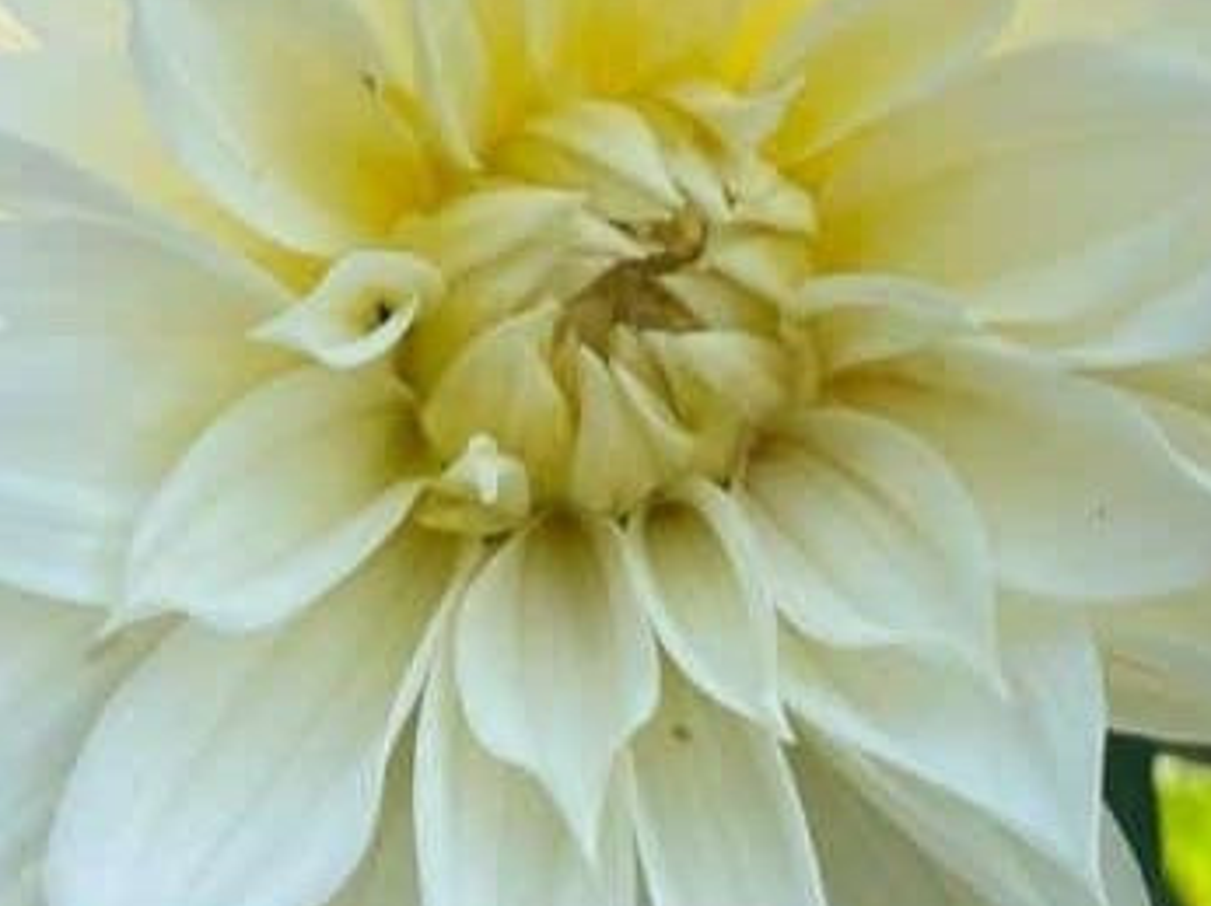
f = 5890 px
The flower disc florets near (607, 309) is roughly 4.8 centimetres across.
From where the picture was taken, the flower disc florets near (607, 309) is about 53.3 centimetres away.
